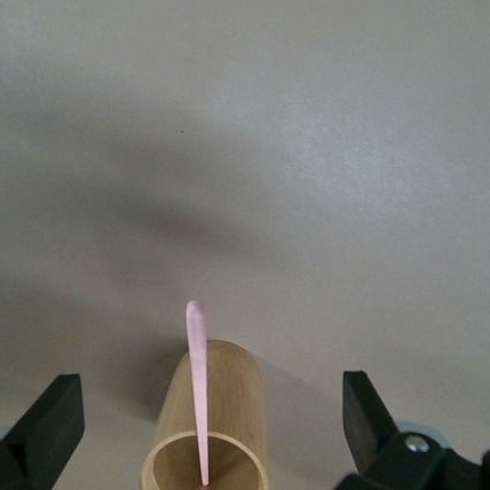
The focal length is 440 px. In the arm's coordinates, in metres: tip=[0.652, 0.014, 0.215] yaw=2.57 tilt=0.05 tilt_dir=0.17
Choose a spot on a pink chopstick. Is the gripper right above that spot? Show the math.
Pink chopstick: at (196, 311)
Spot straight below the gripper: (236, 251)
Error right in the picture ≈ -0.009 m
Error up in the picture ≈ 0.016 m (as if seen from straight overhead; perspective puts the point's pixel below the landing spot)
Picture right, in the arm's axes = (cos(yaw), sin(yaw)) = (cos(2.57), sin(2.57)) = (-0.841, 0.541)
Picture up, in the arm's axes = (-sin(yaw), cos(yaw)) = (-0.541, -0.841)
Move = error right · picture right + error up · picture up = -0.009 · (-0.841, 0.541) + 0.016 · (-0.541, -0.841) = (-0.001, -0.018) m
Goal = tip + move = (0.652, 0.014) + (-0.001, -0.018) = (0.651, -0.004) m
Length of the move = √((-0.001)² + (-0.018)²) = 0.018 m
Lined up (within 0.02 m)? 0.018 < 0.02, so yes
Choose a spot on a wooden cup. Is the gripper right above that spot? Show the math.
Wooden cup: at (236, 420)
Spot straight below the gripper: (236, 251)
Error right in the picture ≈ 0.004 m
Error up in the picture ≈ -0.090 m
Picture right, in the arm's axes = (cos(yaw), sin(yaw)) = (cos(2.57), sin(2.57)) = (-0.841, 0.541)
Picture up, in the arm's axes = (-sin(yaw), cos(yaw)) = (-0.541, -0.841)
Move = error right · picture right + error up · picture up = 0.004 · (-0.841, 0.541) + (-0.090) · (-0.541, -0.841) = (0.045, 0.078) m
Goal = tip + move = (0.652, 0.014) + (0.045, 0.078) = (0.697, 0.092) m
Length of the move = √(0.045² + 0.078²) = 0.090 m
Lined up (within 0.02 m)? 0.090 ≥ 0.02, so no
